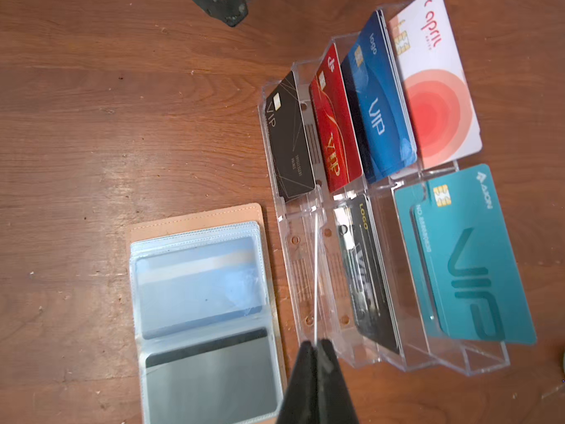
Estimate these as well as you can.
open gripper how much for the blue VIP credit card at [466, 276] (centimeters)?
That'd be about 5.5 centimeters.
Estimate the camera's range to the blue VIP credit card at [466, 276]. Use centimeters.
Somewhere near 15.5 centimeters.
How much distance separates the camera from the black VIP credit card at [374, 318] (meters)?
Somewhere near 0.181 meters.
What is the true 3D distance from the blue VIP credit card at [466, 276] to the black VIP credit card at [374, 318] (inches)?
Somewhere around 2.4 inches.
